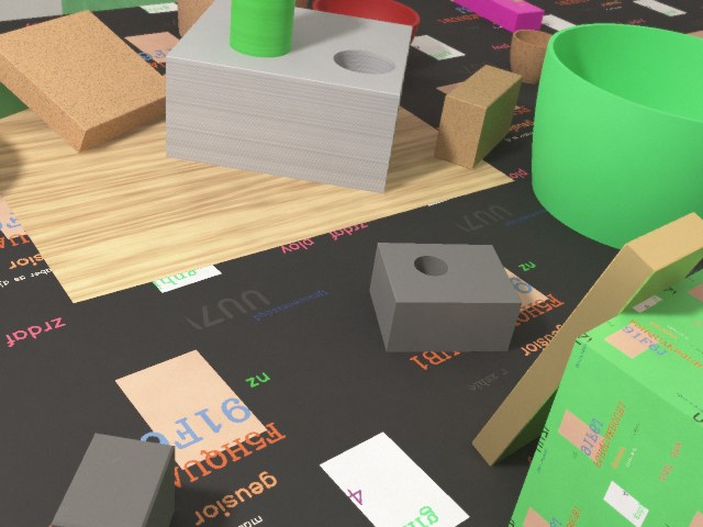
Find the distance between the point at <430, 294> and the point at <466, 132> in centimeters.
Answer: 21.9 cm.
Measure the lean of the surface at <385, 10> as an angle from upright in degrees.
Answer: 8°.
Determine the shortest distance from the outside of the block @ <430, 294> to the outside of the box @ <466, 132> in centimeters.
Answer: 15.5 cm.
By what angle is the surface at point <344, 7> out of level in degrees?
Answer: 80°.
